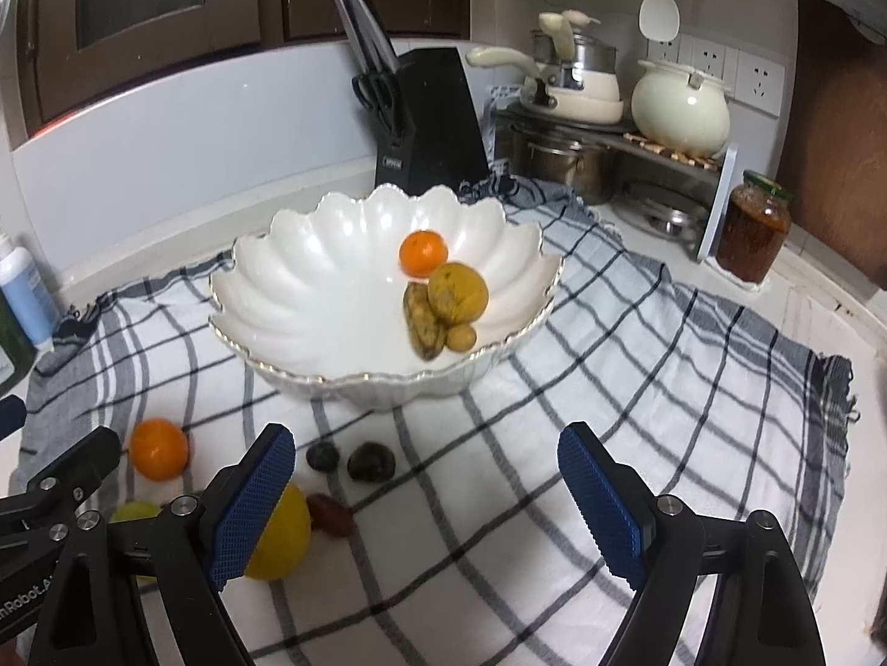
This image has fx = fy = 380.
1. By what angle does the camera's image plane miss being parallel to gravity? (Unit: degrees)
42
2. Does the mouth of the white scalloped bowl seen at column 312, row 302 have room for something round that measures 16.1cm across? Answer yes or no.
Yes
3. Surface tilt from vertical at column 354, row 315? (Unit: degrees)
88
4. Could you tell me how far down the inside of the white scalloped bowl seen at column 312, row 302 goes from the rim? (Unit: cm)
6.5
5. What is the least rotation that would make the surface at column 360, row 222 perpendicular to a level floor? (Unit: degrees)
41
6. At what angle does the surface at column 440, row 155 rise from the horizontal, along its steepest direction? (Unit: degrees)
89
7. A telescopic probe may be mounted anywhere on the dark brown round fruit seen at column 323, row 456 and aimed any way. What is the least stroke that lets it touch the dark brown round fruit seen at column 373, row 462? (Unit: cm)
1.1
